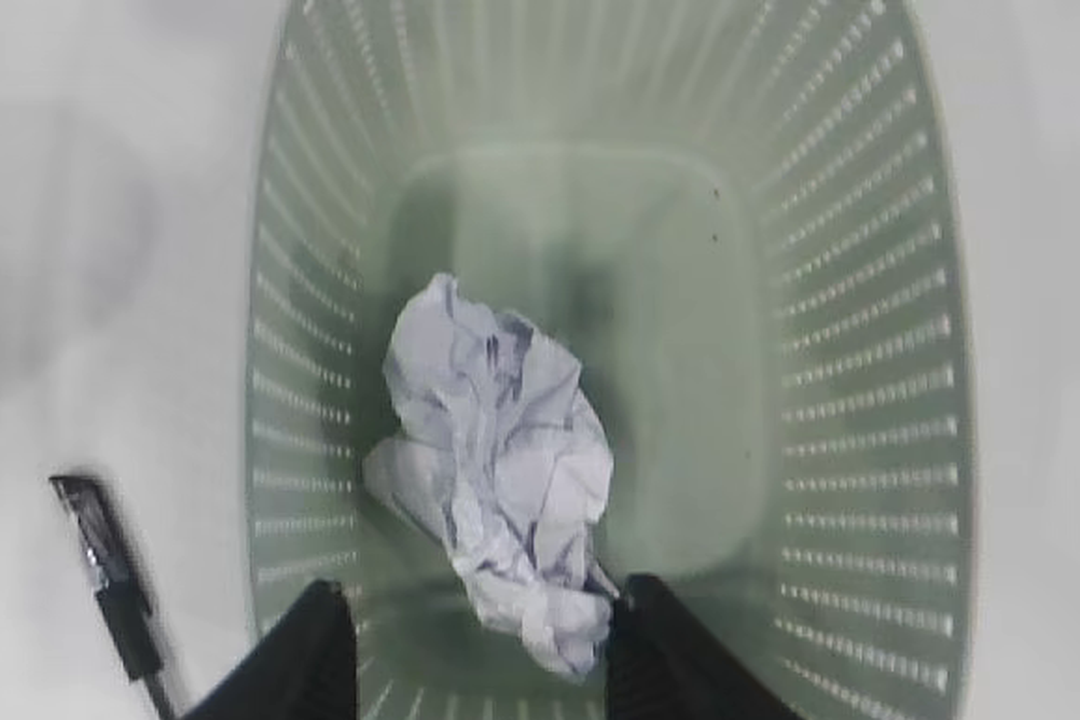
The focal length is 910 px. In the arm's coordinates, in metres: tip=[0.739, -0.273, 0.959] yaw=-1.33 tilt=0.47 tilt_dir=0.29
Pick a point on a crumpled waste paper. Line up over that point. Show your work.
Crumpled waste paper: pixel (500, 472)
Going straight down, the gripper lands at: (479, 537)
Gap right in the picture ≈ 0.005 m
Gap up in the picture ≈ 0.015 m
Picture right, in the arm's axes = (cos(yaw), sin(yaw)) = (cos(-1.33), sin(-1.33)) = (0.238, -0.971)
Picture up, in the arm's axes = (-sin(yaw), cos(yaw)) = (0.971, 0.238)
Move = gap right × picture right + gap up × picture up = 0.005 × (0.238, -0.971) + 0.015 × (0.971, 0.238) = (0.016, -0.001) m
New position = tip + move = (0.739, -0.273) + (0.016, -0.001) = (0.755, -0.274) m
Distance to move = √(0.016² + (-0.001)²) = 0.016 m
Lined up to begin with (within 0.02 m)? 0.016 < 0.02, so yes
